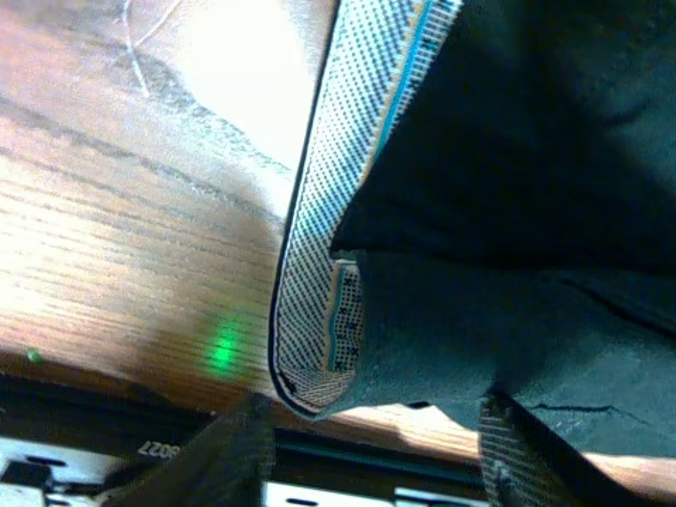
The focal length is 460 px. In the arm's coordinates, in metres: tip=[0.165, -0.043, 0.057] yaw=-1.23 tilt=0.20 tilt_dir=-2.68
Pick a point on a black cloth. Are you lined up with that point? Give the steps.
Black cloth: at (580, 231)
Where the gripper would land: (369, 233)
Error right in the picture ≈ 0.072 m
Error up in the picture ≈ -0.003 m
Picture right, in the arm's axes = (cos(yaw), sin(yaw)) = (cos(-1.23), sin(-1.23)) = (0.334, -0.942)
Picture up, in the arm's axes = (-sin(yaw), cos(yaw)) = (0.942, 0.334)
Move = error right * picture right + error up * picture up = 0.072 * (0.334, -0.942) + (-0.003) * (0.942, 0.334) = (0.021, -0.069) m
Goal = tip + move = (0.165, -0.043) + (0.021, -0.069) = (0.186, -0.112) m
Distance to move = sqrt(0.021^2 + (-0.069)^2) = 0.072 m
Lined up (within 0.02 m)? 0.072 >= 0.02, so no
